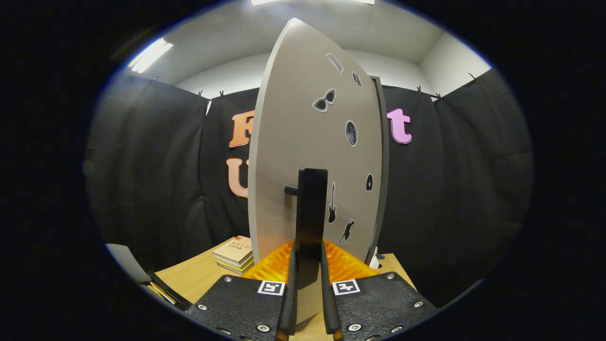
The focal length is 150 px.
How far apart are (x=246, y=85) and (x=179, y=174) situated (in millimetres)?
980

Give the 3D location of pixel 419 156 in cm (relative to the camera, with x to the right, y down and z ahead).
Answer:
(63.8, -13.2, 70.9)

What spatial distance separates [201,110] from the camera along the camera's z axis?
938mm

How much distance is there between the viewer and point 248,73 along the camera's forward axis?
1118mm

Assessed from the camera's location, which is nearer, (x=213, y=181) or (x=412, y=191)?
(x=412, y=191)

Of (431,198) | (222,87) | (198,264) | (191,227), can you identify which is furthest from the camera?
(222,87)

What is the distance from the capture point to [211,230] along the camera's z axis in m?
0.94

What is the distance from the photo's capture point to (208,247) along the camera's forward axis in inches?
34.62

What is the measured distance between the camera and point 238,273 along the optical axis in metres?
0.50

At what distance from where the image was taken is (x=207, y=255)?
0.60 metres

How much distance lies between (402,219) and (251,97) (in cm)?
135.4

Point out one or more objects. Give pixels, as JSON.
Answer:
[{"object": "light wooden table", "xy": [193, 279]}, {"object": "grey shoe cabinet door", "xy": [303, 142]}]

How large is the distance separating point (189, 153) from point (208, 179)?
26.9 centimetres

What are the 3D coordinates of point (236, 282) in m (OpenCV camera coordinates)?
(-0.040, 0.069, 0.060)

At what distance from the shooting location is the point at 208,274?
0.44 meters

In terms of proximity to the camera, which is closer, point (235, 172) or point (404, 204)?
point (404, 204)

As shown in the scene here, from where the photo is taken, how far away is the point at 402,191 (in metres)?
0.73

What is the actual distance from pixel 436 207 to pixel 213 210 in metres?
1.48
